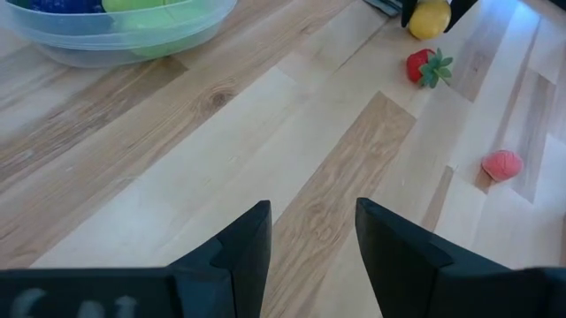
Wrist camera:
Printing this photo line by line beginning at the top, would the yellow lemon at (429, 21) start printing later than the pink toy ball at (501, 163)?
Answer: no
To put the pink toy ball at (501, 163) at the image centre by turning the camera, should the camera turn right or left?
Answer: right
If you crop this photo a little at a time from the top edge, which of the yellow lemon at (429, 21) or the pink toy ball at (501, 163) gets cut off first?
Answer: the yellow lemon
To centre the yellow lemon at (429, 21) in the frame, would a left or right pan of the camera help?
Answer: right
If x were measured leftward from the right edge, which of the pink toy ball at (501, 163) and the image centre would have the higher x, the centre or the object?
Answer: the centre
